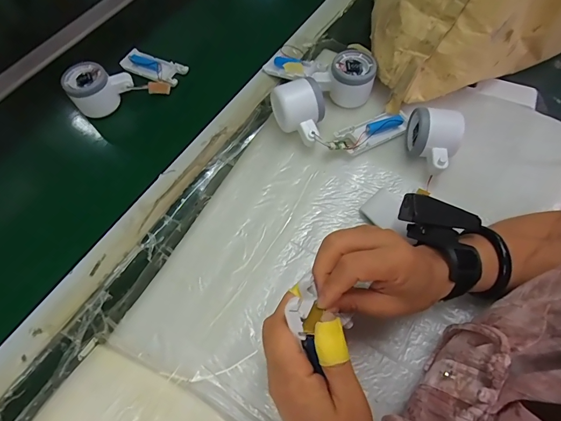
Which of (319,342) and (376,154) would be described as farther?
(376,154)

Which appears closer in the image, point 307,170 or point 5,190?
point 307,170

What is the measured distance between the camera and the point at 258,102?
19.28 inches

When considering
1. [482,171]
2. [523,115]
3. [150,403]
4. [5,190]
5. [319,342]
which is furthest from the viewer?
[5,190]

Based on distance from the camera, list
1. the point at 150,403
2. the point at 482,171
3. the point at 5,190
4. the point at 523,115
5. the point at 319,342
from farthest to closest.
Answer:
the point at 5,190 → the point at 523,115 → the point at 482,171 → the point at 150,403 → the point at 319,342

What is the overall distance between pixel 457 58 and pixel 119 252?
1.540 ft

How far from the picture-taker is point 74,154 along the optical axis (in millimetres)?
958

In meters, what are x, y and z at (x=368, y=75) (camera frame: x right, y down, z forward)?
(0.113, -0.173, 0.438)

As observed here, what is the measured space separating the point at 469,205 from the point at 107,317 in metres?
0.43

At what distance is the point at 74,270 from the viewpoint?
39.6cm

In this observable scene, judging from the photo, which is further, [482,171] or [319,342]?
[482,171]

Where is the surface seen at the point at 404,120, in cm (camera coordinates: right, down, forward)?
(16.3, -11.9, 45.0)

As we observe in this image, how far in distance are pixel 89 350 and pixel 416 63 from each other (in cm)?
49.5

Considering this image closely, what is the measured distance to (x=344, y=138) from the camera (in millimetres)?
440

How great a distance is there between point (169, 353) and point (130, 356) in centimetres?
3.6

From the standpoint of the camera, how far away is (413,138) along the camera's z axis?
0.43 m

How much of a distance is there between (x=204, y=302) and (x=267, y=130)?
23.8cm

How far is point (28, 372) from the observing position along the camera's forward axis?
0.35 m

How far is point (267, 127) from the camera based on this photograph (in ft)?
1.54

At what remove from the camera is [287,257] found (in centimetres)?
39.1

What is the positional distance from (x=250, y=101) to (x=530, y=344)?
43.2 centimetres

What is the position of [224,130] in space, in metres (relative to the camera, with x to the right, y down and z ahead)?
(-0.078, -0.111, 0.479)

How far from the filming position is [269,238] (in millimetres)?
399
